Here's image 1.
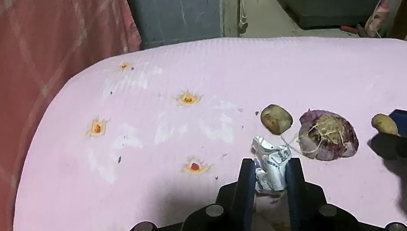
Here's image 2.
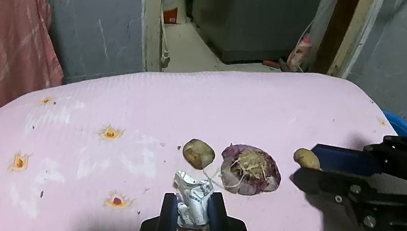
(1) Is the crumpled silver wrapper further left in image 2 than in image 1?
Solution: yes
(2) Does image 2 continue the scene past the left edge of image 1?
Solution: no
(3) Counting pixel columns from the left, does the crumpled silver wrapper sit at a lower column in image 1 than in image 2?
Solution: no
